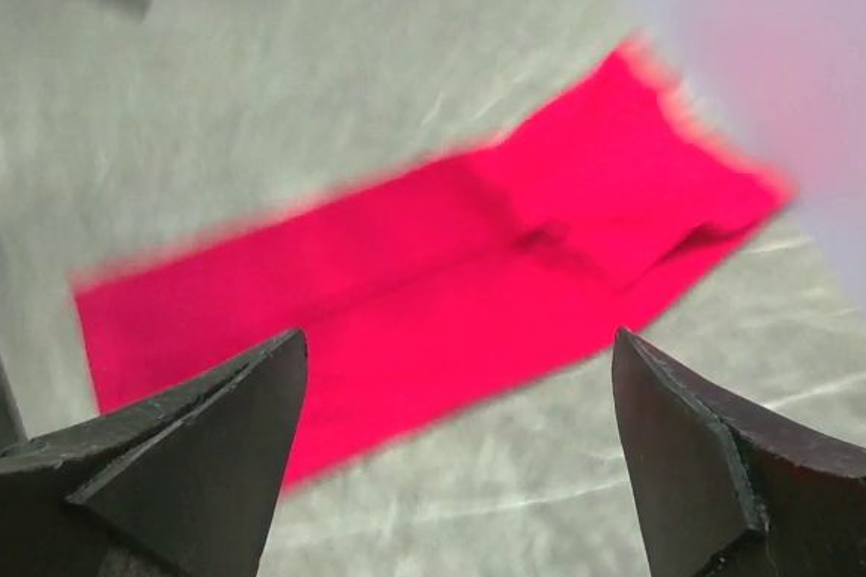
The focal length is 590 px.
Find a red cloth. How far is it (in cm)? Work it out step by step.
Location: (446, 283)
Edge pixels: (389, 178), (485, 396)
Apparent span = sqrt((485 - 389)**2 + (396 - 178)**2) = 238 px
Physical span ~ 22.2 cm
Depth = focal length * physical span / apparent span = 590 * 22.2 / 238 = 55.0 cm
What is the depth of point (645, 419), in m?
0.117
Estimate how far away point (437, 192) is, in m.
0.559
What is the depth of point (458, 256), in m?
0.534
